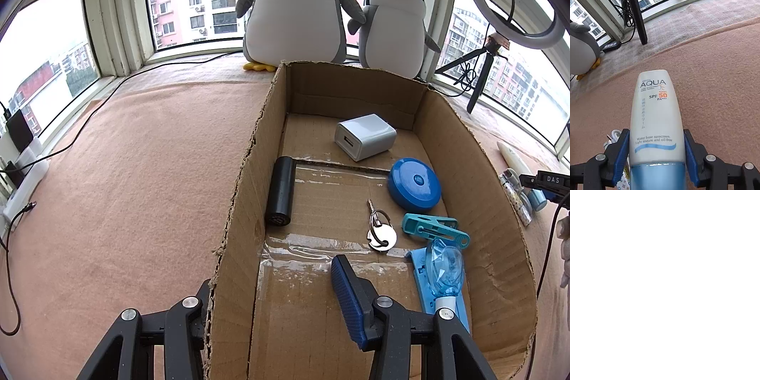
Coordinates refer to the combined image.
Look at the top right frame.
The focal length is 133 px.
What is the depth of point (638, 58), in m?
0.257
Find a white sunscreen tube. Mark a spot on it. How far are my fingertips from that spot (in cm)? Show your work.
Where the fingertips would meet: pixel (656, 134), depth ≈ 12.9 cm
White sunscreen tube: pixel (656, 120), depth ≈ 10.4 cm
Ahead = object depth - fingertip depth = 10.4 - 12.9 = -2.5 cm
Right of the fingertips ≈ 0.0 cm
Down from the fingertips ≈ -1.8 cm
Straight-line distance = √(ahead² + right² + down²) = √((-2.5)² + 0.0² + (-1.8)²) = 3.1 cm
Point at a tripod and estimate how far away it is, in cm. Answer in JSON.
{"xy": [633, 2], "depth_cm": 21.5}
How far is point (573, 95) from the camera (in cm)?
33.2
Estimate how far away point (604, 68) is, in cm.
30.6
